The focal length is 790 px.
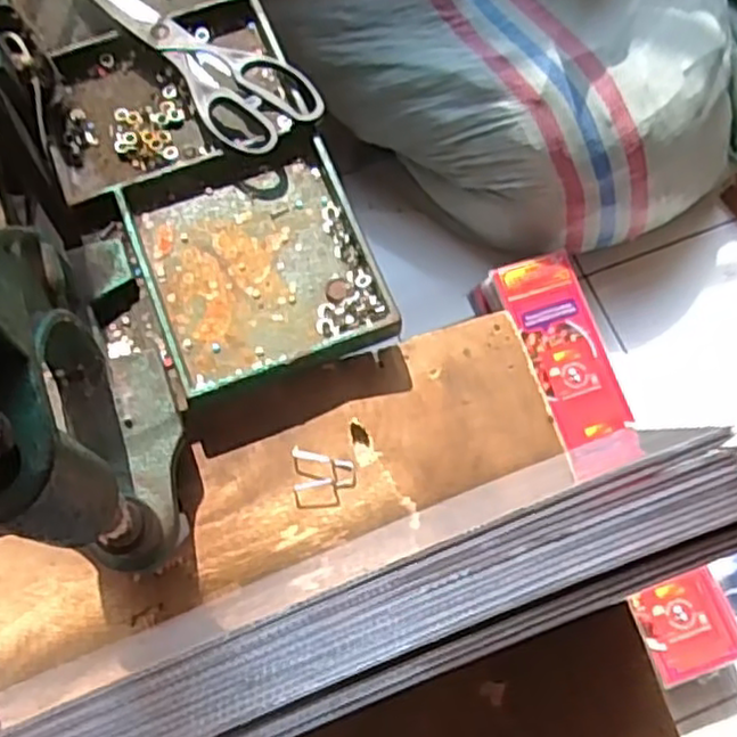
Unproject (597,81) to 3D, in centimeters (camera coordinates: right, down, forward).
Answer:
(30.8, -38.6, 107.8)

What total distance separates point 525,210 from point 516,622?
94.8 cm

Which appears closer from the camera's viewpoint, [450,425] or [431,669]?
[431,669]

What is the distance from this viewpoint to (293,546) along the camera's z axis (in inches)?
17.61

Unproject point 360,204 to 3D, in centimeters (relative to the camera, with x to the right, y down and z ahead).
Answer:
(-1.4, -27.8, 134.4)

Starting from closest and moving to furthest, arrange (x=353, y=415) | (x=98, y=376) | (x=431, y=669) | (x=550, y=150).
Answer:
(x=431, y=669)
(x=98, y=376)
(x=353, y=415)
(x=550, y=150)

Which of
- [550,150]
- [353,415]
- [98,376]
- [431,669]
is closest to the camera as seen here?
[431,669]

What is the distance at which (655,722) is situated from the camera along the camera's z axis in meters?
0.45

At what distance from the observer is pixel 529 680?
43.8 cm

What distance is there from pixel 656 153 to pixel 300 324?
83.5cm

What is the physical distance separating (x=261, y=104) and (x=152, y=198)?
0.09 m

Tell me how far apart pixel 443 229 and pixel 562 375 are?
14.78 inches

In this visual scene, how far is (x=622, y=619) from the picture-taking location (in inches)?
17.98

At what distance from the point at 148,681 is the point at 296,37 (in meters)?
1.12

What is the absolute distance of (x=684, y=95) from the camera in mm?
1117

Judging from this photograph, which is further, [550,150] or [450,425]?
[550,150]

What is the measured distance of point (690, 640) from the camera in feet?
3.37

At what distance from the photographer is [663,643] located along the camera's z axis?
3.349 feet

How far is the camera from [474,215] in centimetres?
127.1

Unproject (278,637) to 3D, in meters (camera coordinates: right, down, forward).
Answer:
(-0.038, 0.112, 0.326)

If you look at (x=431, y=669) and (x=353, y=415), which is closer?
(x=431, y=669)

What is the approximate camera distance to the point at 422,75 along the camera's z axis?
1.14 meters

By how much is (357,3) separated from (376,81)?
0.12 meters
